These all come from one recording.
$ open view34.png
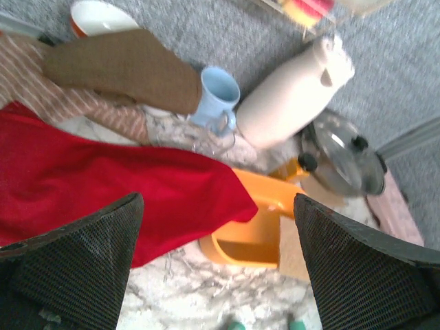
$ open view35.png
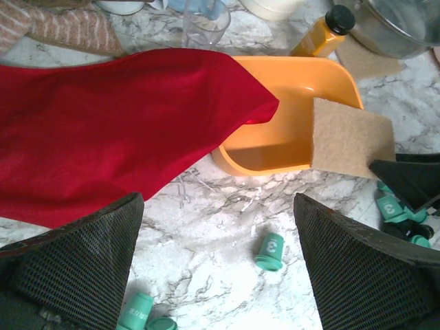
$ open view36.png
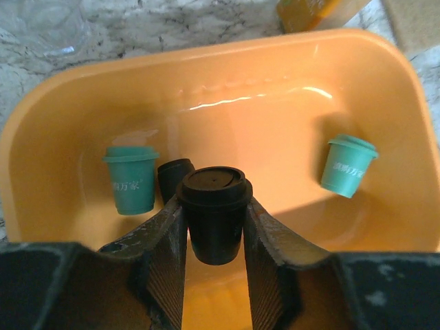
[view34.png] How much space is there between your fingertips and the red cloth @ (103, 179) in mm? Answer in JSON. {"value_mm": 279}
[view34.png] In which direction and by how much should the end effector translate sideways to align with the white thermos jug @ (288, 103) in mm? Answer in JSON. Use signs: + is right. {"right_mm": 142}
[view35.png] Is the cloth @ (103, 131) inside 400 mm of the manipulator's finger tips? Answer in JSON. {"value": true}
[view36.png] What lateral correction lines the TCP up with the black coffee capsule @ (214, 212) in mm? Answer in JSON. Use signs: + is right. {"right_mm": 4}
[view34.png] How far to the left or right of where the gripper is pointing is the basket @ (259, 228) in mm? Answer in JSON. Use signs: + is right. {"right_mm": 83}
